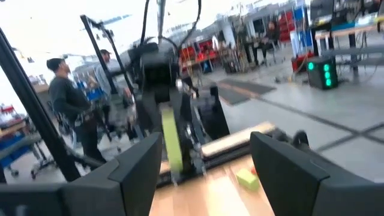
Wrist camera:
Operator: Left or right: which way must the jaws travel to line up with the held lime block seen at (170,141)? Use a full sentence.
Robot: From the hand's current position, the held lime block seen at (170,141) is to the left.
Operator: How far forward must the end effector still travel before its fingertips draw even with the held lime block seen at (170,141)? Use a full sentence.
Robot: In the pointing direction, the distance still to close between the jaws and the held lime block seen at (170,141) is 10.9 centimetres.
